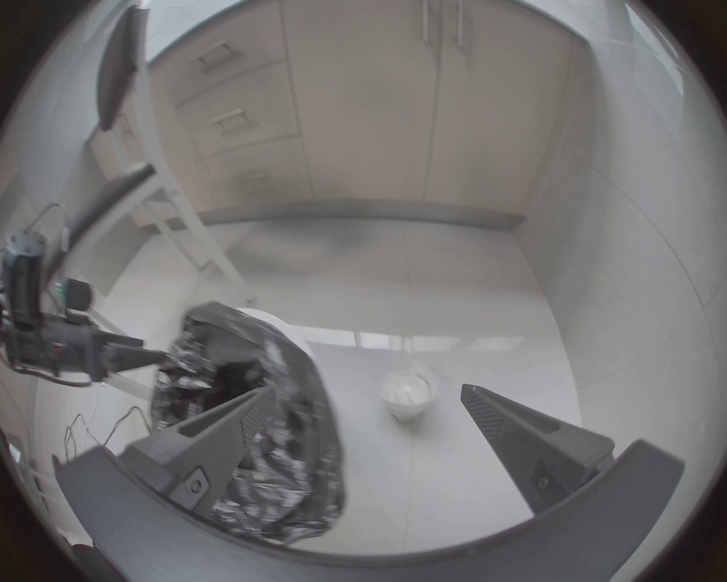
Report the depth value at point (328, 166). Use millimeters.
The depth is 550 mm.
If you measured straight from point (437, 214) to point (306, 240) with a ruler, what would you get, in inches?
It's about 19.8 in.
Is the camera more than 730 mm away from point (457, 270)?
No
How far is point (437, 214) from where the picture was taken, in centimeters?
Estimated at 69.9 cm.
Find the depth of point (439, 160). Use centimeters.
The depth is 49.6 cm.
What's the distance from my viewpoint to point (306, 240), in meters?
Estimated at 0.685 m.
